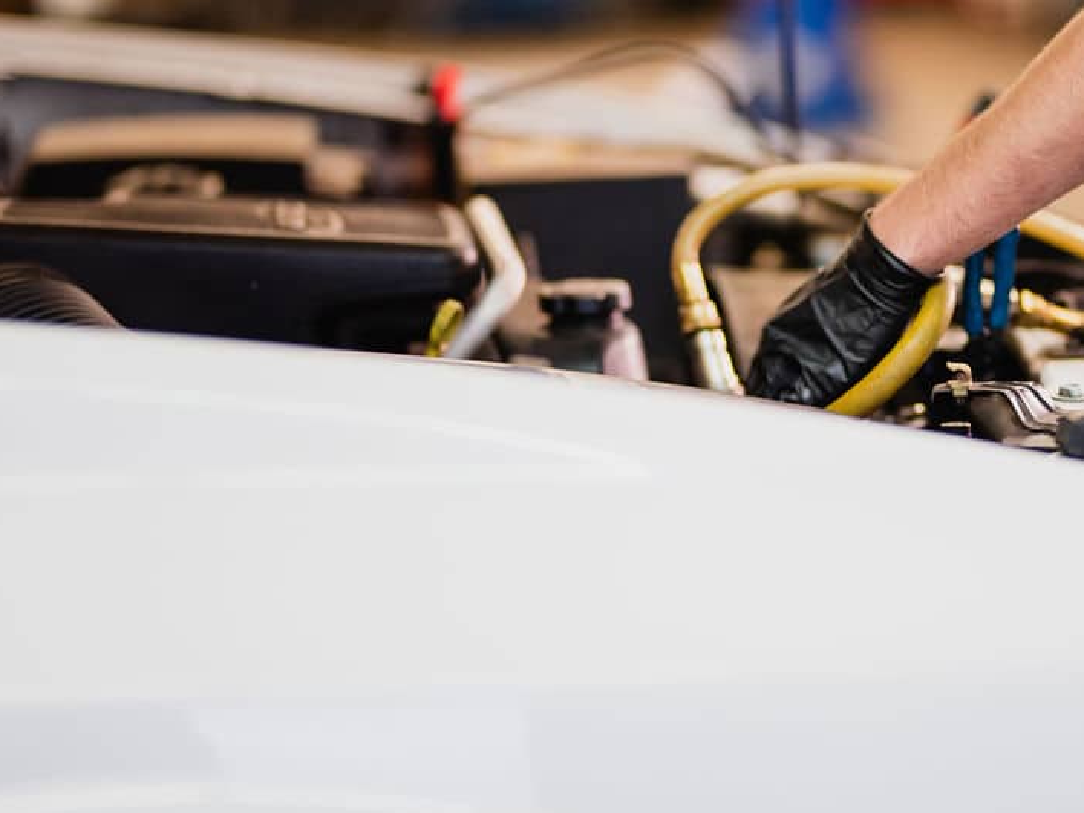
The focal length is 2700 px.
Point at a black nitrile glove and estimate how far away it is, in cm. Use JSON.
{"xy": [838, 325], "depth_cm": 200.8}
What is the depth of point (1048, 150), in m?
1.875
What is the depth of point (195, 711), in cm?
154.6
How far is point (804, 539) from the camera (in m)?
1.588
